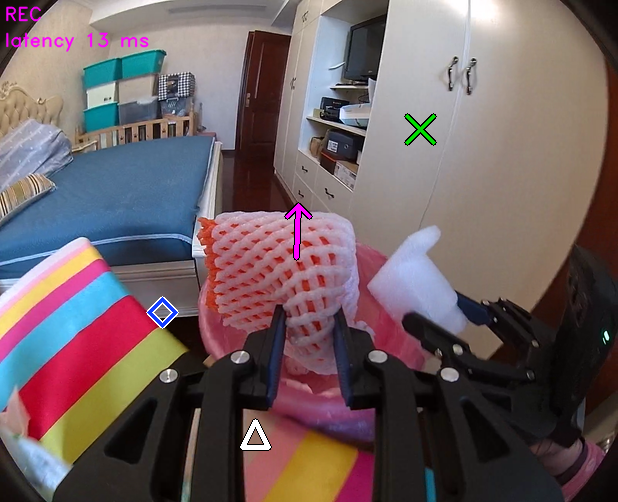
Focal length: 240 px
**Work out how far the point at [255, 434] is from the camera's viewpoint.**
about 13.7 cm

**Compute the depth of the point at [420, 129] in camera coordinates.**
about 66.5 cm

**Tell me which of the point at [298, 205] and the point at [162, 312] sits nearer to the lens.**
the point at [162, 312]

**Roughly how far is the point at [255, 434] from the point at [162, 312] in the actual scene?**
about 81.1 cm

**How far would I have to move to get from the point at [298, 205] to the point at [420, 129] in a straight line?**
about 139.0 cm

